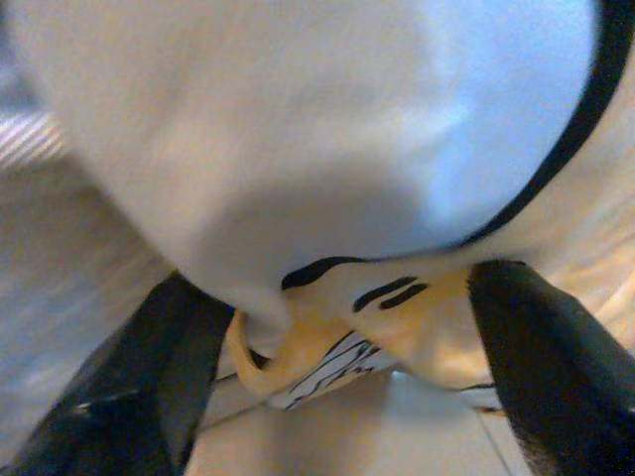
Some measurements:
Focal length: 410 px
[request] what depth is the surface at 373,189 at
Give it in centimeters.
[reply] 6.0 centimeters.
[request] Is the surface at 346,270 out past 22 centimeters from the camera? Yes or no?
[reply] No.
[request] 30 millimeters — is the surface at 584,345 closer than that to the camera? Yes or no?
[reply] No.
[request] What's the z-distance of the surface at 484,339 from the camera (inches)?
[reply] 3.6 inches.
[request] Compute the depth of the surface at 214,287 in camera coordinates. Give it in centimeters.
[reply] 7.2 centimeters.
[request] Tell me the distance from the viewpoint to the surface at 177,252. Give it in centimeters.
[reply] 6.5 centimeters.
